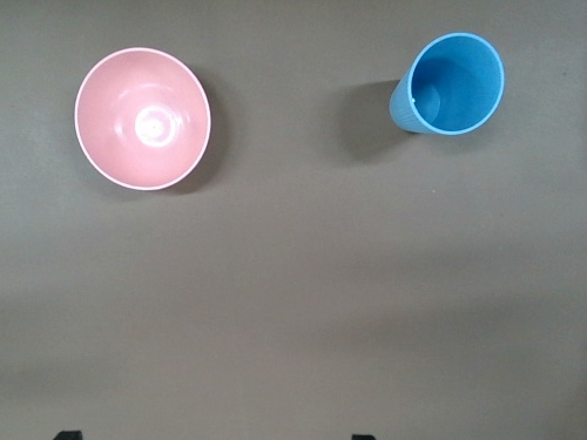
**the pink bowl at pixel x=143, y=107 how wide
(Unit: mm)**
About 135 millimetres, judging by the image.

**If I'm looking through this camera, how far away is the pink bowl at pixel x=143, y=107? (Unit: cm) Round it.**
Approximately 48 centimetres.

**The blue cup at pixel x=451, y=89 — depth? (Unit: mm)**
Its depth is about 463 millimetres.

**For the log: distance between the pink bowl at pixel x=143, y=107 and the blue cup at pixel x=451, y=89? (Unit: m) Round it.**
I'd say 0.32 metres.

